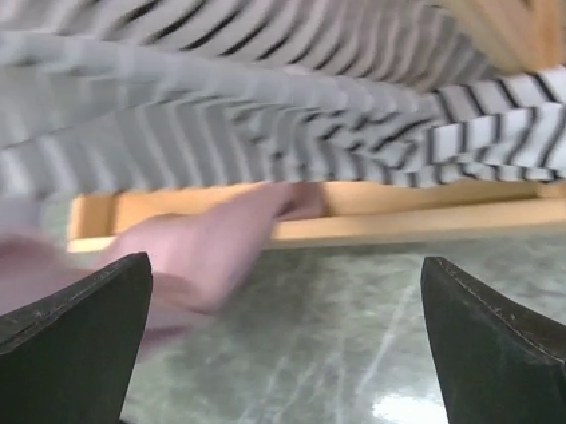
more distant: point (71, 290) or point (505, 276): point (505, 276)
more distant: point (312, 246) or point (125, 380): point (312, 246)
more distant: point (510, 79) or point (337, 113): point (510, 79)
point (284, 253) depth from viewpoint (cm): 50.8
